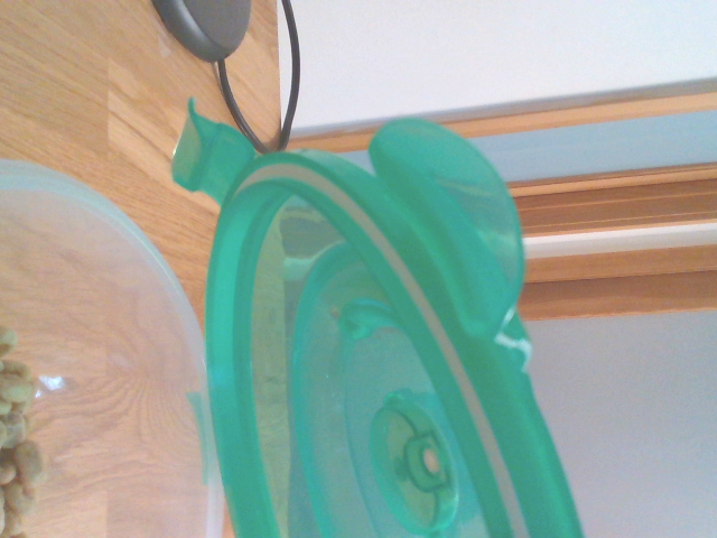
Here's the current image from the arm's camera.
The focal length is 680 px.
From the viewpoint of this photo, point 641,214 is 7.3 ft away.
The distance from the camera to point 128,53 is 1.2 ft.
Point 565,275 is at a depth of 9.1 ft.
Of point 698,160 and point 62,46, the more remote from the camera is point 698,160.
